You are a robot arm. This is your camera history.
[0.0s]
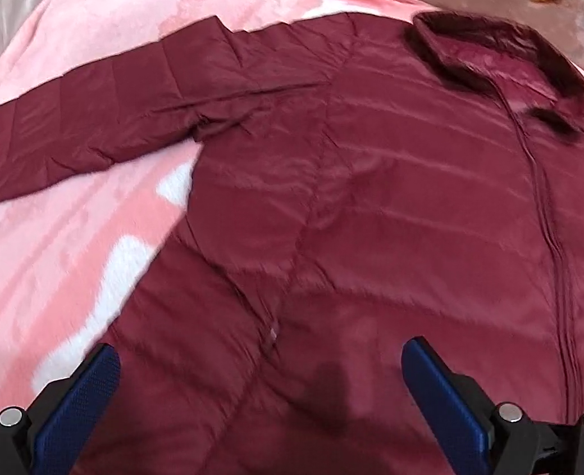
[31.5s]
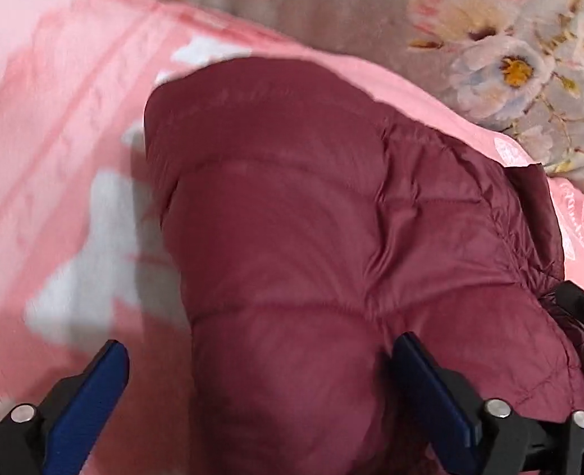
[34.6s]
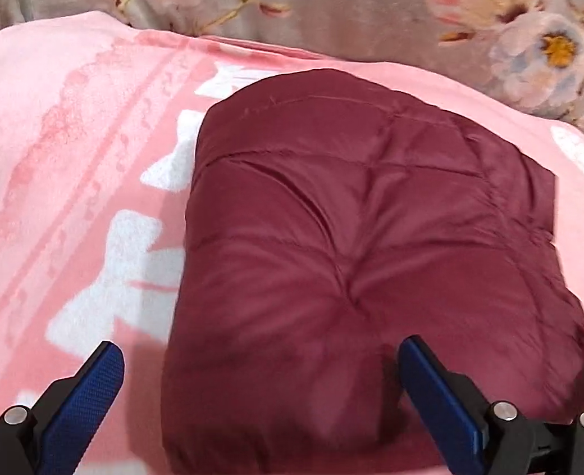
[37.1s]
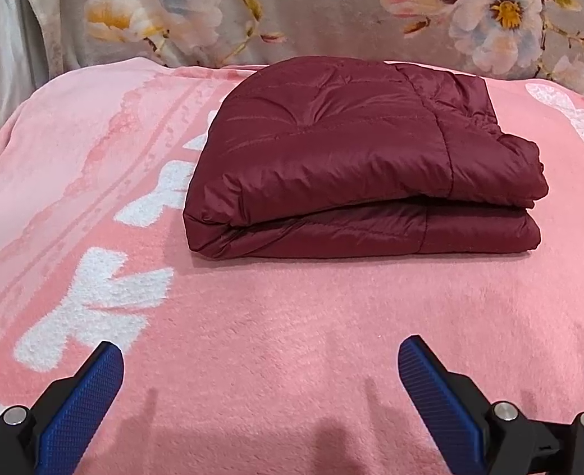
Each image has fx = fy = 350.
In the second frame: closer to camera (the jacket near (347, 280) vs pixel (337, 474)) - pixel (337, 474)
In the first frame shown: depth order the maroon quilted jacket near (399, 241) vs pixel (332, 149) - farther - pixel (332, 149)
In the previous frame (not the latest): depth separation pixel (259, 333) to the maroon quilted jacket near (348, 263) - 4.2 cm
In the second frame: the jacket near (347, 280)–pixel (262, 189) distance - 4.3 cm
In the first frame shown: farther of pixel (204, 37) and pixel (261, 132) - pixel (204, 37)
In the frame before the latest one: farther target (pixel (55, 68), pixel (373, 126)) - pixel (55, 68)
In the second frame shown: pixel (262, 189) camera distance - 11.7 cm
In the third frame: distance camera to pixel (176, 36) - 42.4 cm
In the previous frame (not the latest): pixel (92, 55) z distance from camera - 32.0 cm
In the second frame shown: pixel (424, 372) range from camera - 9.0 cm
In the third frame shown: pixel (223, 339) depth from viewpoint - 12.7 cm
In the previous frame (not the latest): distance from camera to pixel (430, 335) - 12.6 cm
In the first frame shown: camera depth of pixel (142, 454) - 12.4 cm
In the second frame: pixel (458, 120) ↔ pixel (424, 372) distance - 57.9 cm
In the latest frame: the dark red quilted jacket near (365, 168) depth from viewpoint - 19.0 cm
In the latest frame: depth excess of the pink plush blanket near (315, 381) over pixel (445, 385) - 7.5 cm
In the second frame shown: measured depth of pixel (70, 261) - 15.6 cm
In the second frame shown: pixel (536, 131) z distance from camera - 59.9 cm
